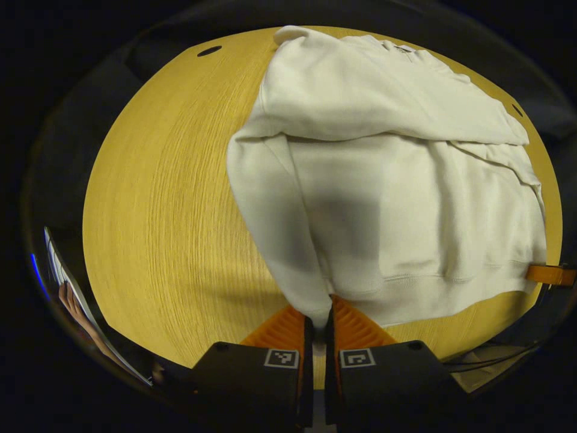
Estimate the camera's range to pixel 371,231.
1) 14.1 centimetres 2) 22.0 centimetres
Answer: 1
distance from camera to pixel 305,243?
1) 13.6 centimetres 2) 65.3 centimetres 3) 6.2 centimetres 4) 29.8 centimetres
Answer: 1
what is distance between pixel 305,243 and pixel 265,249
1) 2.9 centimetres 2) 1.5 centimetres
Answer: 1
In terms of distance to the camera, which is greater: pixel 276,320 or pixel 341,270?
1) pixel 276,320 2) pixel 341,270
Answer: 2
